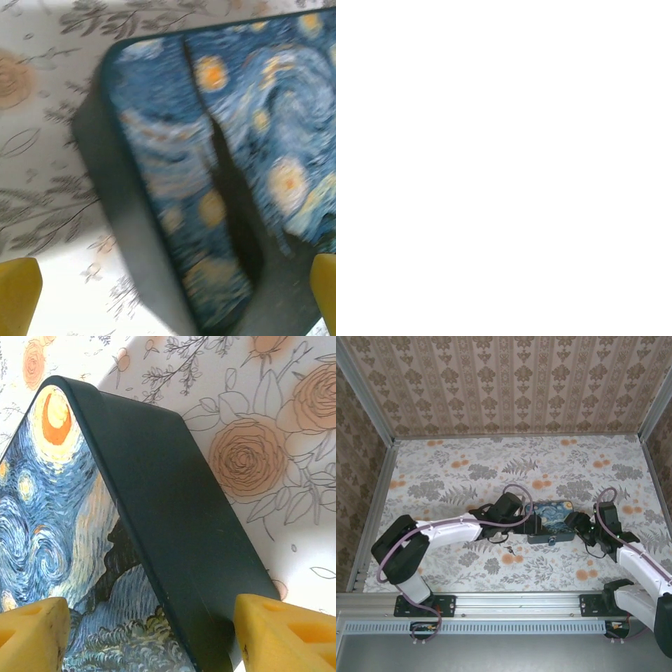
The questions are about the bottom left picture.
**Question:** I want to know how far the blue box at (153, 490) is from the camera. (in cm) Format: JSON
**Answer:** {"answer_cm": 10.0}

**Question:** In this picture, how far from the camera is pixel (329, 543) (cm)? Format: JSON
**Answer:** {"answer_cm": 11.8}

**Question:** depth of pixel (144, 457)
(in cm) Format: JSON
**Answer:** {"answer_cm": 10.5}

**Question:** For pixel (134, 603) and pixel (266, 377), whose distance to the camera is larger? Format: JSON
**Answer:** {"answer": "pixel (266, 377)"}

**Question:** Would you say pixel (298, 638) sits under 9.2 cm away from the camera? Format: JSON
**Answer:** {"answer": true}

